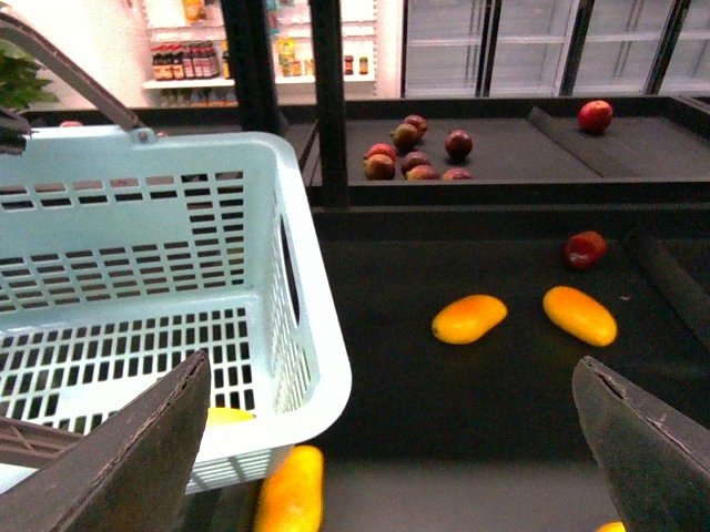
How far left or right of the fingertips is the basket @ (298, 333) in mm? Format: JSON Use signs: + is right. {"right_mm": -46}
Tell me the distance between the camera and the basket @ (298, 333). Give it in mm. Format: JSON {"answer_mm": 294}
